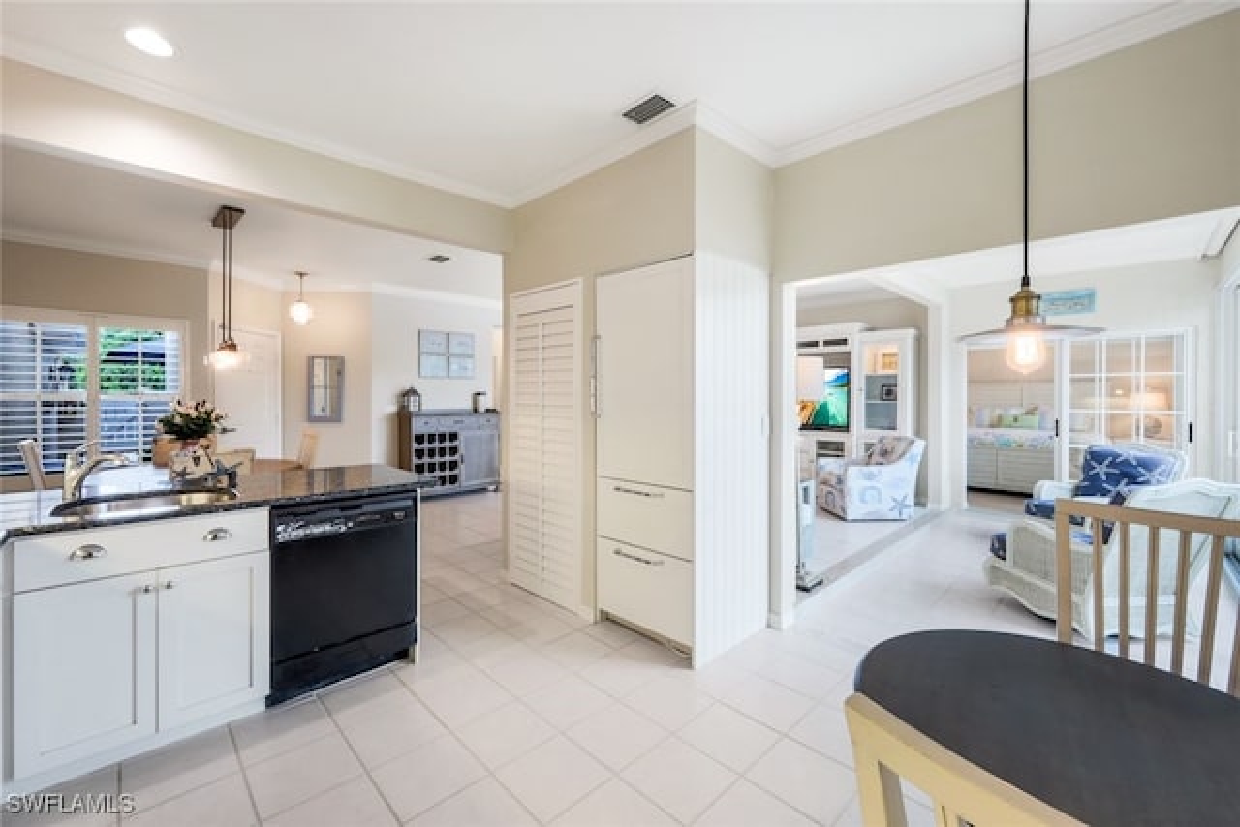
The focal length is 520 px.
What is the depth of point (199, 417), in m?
2.715
